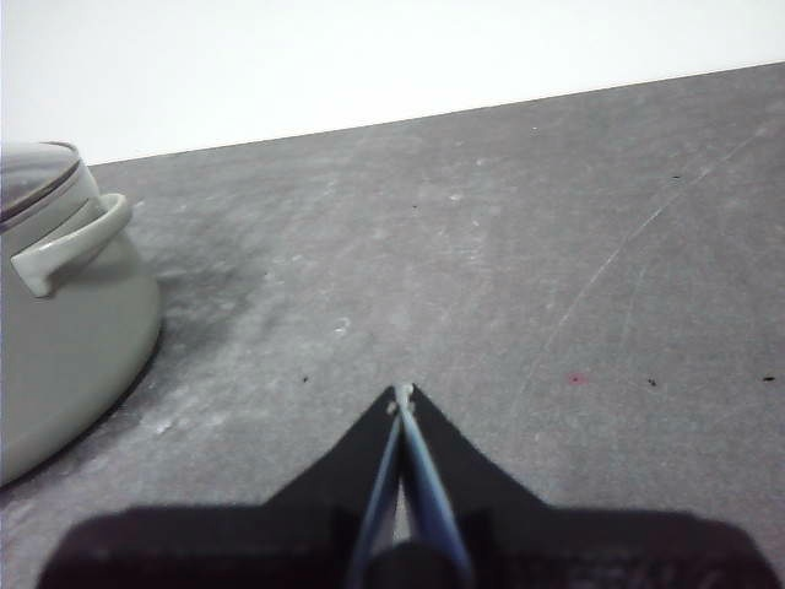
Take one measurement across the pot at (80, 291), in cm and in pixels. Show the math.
Real size ≈ 16.4 cm
Edges: (80, 158), (80, 432)
Size in pixels = 432 - 158 = 274 px
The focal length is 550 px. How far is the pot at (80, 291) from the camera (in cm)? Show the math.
Depth = focal length · real size / size in pixels = 550 · 16.4 / 274 = 32.9 cm
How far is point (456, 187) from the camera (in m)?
0.539
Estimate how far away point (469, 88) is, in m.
0.735
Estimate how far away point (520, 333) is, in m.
0.335
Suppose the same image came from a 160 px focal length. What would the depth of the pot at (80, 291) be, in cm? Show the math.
Depth = focal length · real size / size in pixels = 160 · 16.4 / 274 = 9.6 cm
